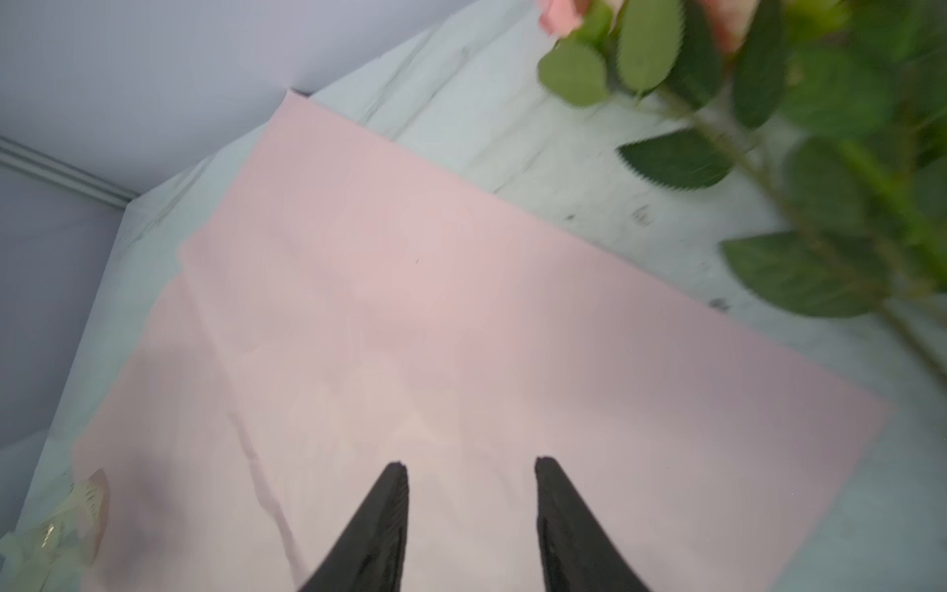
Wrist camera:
Question: How far are the gripper fingertips from the pink wrapping paper near (x=392, y=323)?
Answer: about 0.155 m

